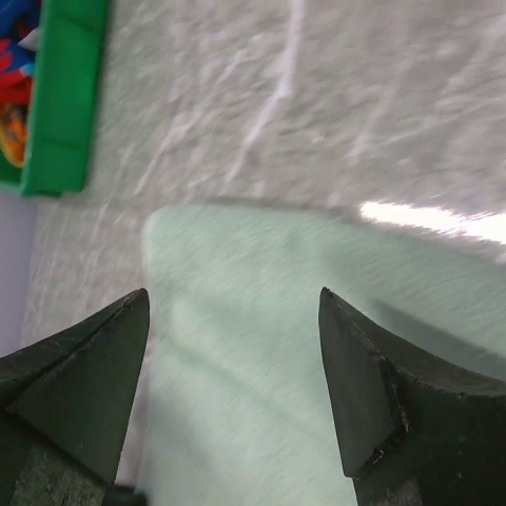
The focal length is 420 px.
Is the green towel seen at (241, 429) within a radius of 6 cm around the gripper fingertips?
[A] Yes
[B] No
[B]
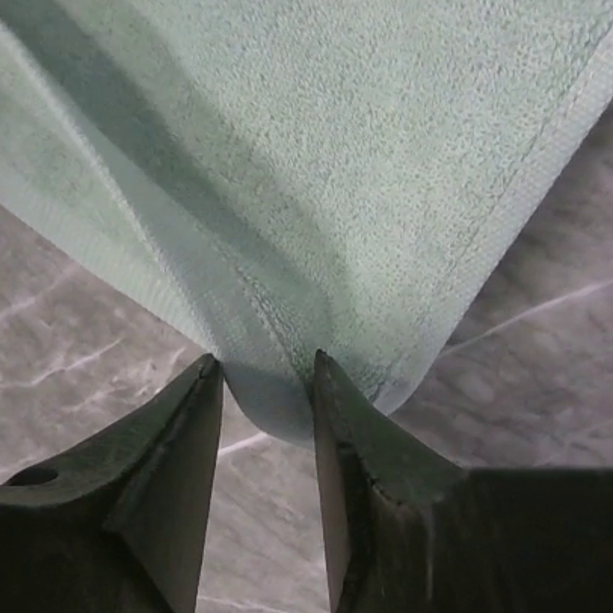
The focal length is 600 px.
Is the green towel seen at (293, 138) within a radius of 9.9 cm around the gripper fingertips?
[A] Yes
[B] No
[A]
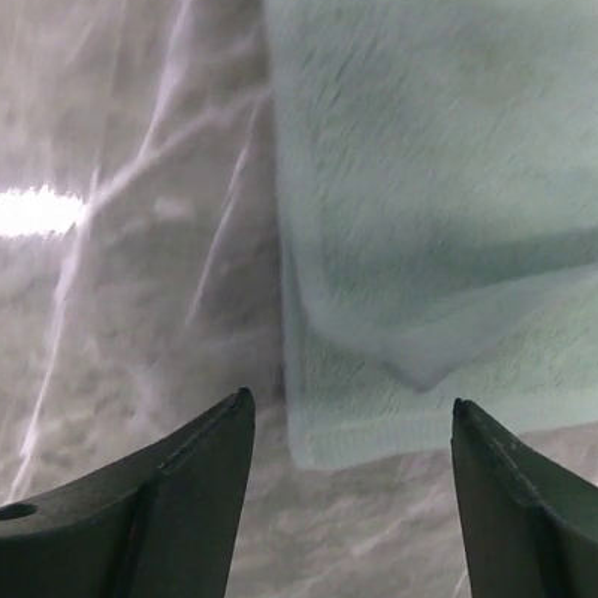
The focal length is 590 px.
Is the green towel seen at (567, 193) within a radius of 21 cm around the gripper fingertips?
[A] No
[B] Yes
[B]
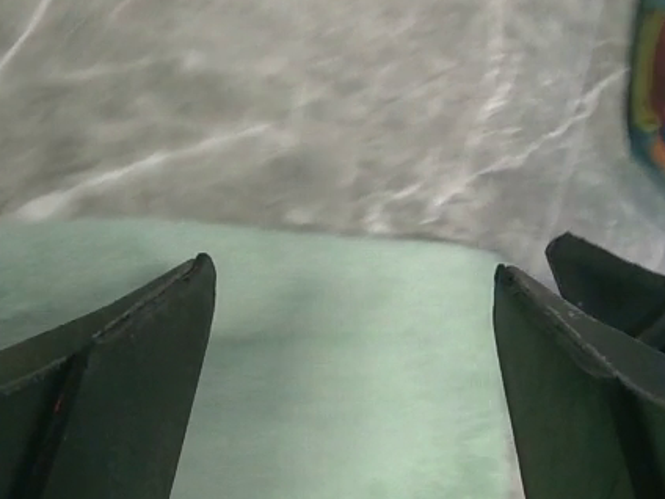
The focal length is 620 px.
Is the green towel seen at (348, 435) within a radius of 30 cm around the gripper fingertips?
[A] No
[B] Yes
[B]
